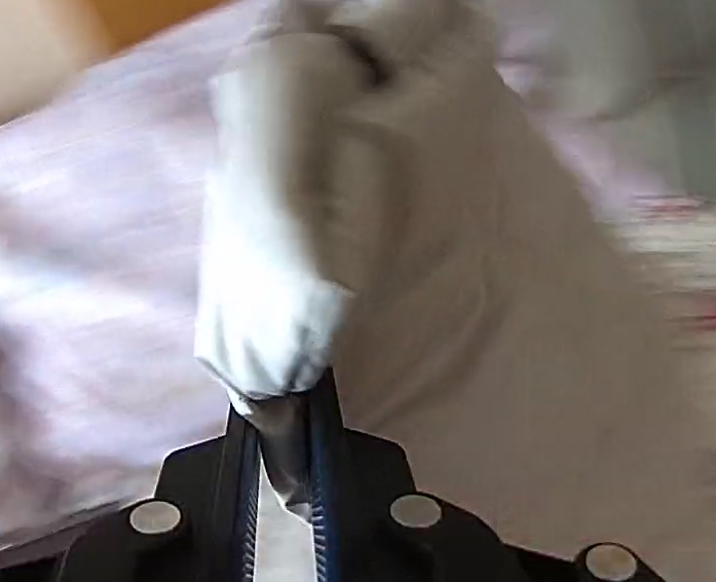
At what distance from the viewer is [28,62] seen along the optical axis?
0.533 m

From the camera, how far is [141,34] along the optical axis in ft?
1.812

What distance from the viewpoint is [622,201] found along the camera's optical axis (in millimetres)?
503

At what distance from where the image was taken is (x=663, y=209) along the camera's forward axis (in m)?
0.466

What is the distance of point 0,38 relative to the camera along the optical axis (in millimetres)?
516

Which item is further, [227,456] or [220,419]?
[220,419]

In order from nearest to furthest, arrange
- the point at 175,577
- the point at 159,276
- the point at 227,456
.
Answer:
the point at 175,577 → the point at 227,456 → the point at 159,276

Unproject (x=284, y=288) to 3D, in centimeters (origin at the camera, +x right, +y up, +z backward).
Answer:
(-1.1, 0.0, -9.4)

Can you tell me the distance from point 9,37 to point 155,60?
0.633ft

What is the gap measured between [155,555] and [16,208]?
48.7cm

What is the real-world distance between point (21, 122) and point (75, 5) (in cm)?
13.9

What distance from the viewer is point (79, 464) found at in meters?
0.494

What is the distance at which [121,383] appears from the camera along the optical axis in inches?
18.99

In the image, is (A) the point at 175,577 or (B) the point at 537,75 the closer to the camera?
(A) the point at 175,577

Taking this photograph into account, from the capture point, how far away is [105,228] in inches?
18.20

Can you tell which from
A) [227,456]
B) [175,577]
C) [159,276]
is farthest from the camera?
[159,276]

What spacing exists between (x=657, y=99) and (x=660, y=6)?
0.545 ft

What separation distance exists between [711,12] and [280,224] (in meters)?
1.207

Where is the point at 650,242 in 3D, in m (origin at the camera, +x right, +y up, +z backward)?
(0.224, 0.032, -0.443)

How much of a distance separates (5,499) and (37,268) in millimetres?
207

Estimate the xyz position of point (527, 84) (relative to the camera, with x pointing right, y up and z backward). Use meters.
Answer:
(0.151, 0.175, -0.517)

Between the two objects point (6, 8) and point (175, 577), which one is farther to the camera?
point (6, 8)

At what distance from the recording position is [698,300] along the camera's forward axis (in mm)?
373
